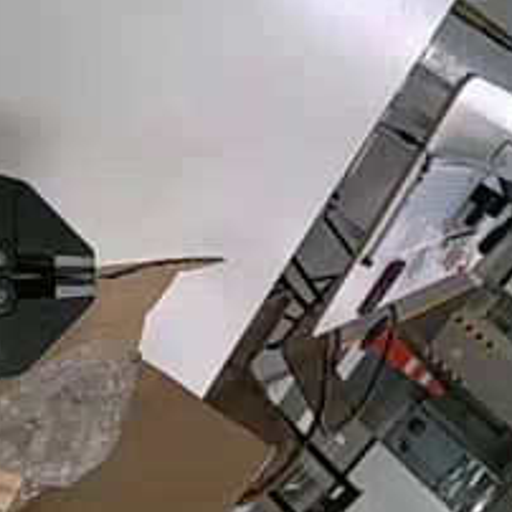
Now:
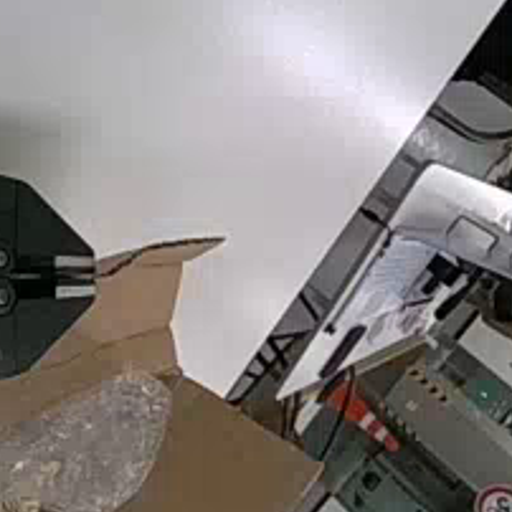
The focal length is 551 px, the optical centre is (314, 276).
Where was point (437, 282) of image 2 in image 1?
[480, 213]
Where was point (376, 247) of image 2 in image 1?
[414, 172]
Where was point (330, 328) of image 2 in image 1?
[367, 260]
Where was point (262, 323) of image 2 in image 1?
[286, 238]
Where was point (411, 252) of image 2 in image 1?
[452, 179]
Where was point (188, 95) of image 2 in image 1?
out of view
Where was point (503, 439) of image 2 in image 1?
out of view
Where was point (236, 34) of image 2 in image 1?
out of view
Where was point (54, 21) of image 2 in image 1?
out of view
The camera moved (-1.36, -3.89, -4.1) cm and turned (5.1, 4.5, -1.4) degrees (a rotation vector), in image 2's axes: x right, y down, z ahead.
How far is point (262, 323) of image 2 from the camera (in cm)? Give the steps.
In image 1: (286, 238)
Lens distortion: small
Without the rotation = (286, 238) rotated by (-5.1, -4.5, 1.4) degrees = (243, 286)
Shift in y = 286 − 323 = -37 px
Pixels from centre = 286 − 276 = 10 px
Depth = (focal length × move down − pixels from centre × move ahead) ÷ shift = (551 × (-3.89) − 10 × (-4.1)) ÷ (-37) = (-2143.39 − (-41)) ÷ (-37) = -2102.39 ÷ (-37) = 56.8 cm
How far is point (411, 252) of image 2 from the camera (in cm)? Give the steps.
In image 1: (452, 179)
Lens distortion: small
Without the rotation = (452, 179) rotated by (-5.1, -4.5, 1.4) degrees = (407, 233)
Shift in y = 233 − 252 = -19 px
Pixels from centre = 233 − 276 = -43 px
Depth = (focal length × move down − pixels from centre × move ahead) ÷ shift = (551 × (-3.89) − (-43) × (-4.1)) ÷ (-19) = (-2143.39 − 176.3) ÷ (-19) = -2319.69 ÷ (-19) = 122.1 cm
